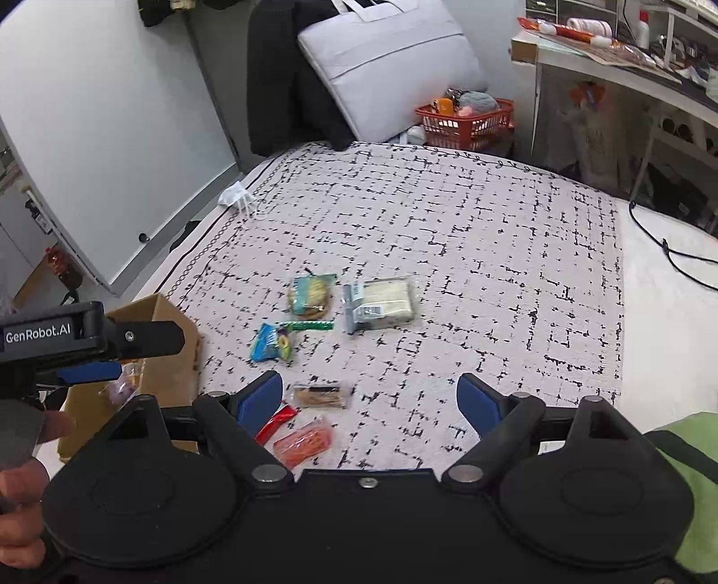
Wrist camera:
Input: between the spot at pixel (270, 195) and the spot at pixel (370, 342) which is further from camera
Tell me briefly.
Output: The more distant is the spot at pixel (270, 195).
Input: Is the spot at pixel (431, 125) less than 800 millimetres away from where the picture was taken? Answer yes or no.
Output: Yes
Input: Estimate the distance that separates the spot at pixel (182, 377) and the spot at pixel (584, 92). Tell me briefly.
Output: approx 965 millimetres
